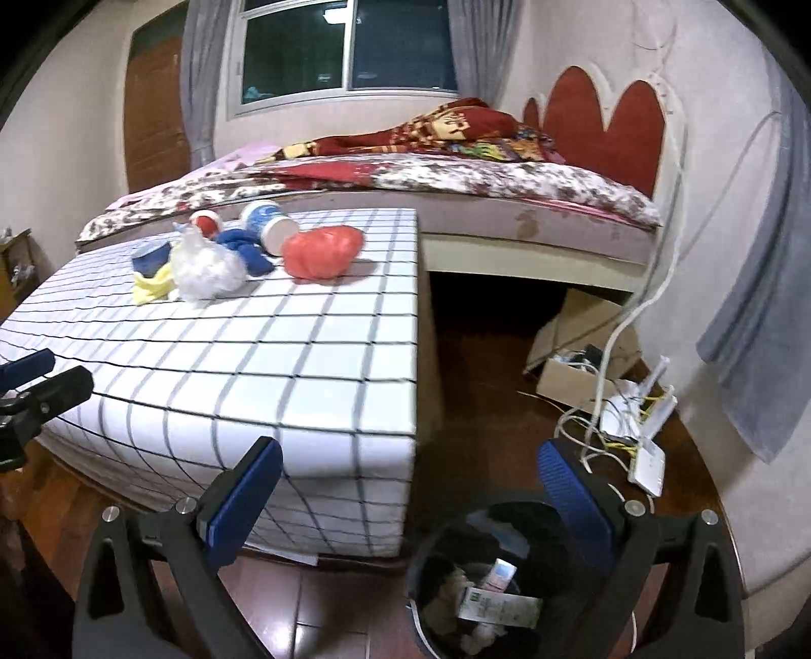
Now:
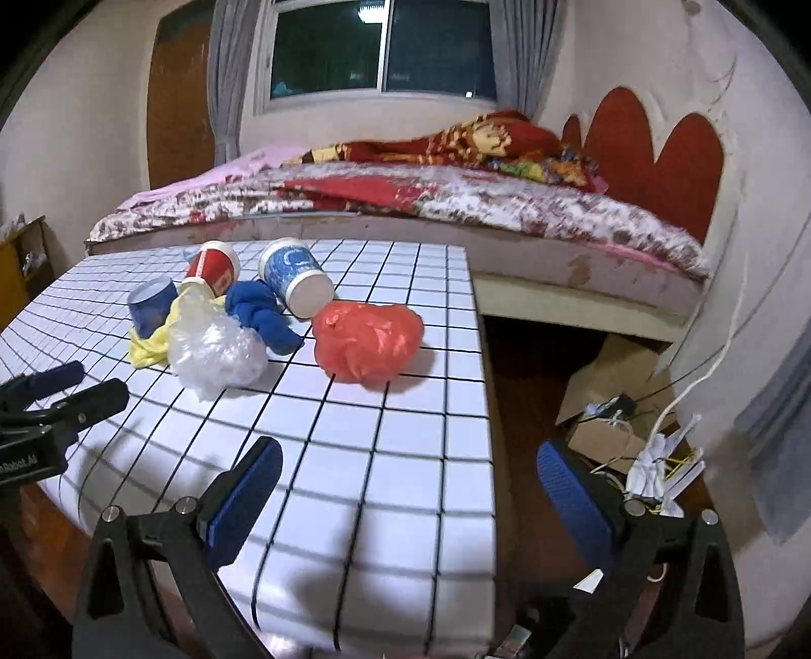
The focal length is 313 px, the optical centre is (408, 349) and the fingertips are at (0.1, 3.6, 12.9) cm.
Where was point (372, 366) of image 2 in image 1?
[323, 260]
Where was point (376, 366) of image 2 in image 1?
[326, 259]
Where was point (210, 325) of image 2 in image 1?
[204, 247]
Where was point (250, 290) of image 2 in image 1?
[233, 234]
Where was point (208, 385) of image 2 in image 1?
[200, 297]
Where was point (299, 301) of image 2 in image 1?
[272, 241]
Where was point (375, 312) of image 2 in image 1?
[326, 228]
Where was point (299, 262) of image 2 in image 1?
[273, 212]
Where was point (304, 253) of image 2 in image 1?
[277, 208]
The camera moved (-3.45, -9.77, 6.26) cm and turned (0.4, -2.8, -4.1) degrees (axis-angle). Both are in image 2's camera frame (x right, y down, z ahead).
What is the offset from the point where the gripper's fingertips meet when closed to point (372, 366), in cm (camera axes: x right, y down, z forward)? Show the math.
Match in image 1: (323, 260)
Lens distortion: small
Corrected for the turn = (323, 260) rotated by (-0.4, 2.8, 4.1) degrees = (346, 258)
Shift in y = 258 - 366 = -108 px
Pixels from centre = 258 - 349 = -91 px
Depth = (focal length · move down - pixels from centre · move ahead) / shift = (313 · (-9.77) - (-91) · 6.26) / (-108) = (-3058.01 - (-569.66)) / (-108) = -2488.35 / (-108) = 23.0 cm
Right of the camera = (x - centre x) · depth / focal length = (372 - 408) · 23.0 / 313 = -2.6 cm
Down from the camera = (y - centre y) · depth / focal length = (366 - 349) · 23.0 / 313 = 1.2 cm
From the fingertips = (right, down, depth) - fingertips = (-2.6, 1.2, 23.0) - (0.1, 3.6, 12.9) = (-2.7, -2.4, 10.1) cm
Would the fingertips close on that exact spot? no
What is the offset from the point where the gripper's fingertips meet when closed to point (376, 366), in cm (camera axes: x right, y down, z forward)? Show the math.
Match in image 1: (326, 259)
Lens distortion: small
Corrected for the turn = (326, 259) rotated by (-0.4, 2.8, 4.1) degrees = (349, 257)
Shift in y = 257 - 366 = -109 px
Pixels from centre = 257 - 349 = -92 px
Depth = (focal length · move down - pixels from centre · move ahead) / shift = (313 · (-9.77) - (-92) · 6.26) / (-109) = (-3058.01 - (-575.92)) / (-109) = -2482.09 / (-109) = 22.8 cm
Right of the camera = (x - centre x) · depth / focal length = (376 - 408) · 22.8 / 313 = -2.3 cm
Down from the camera = (y - centre y) · depth / focal length = (366 - 349) · 22.8 / 313 = 1.2 cm
From the fingertips = (right, down, depth) - fingertips = (-2.3, 1.2, 22.8) - (0.1, 3.6, 12.9) = (-2.4, -2.4, 9.9) cm
Would the fingertips close on that exact spot? no
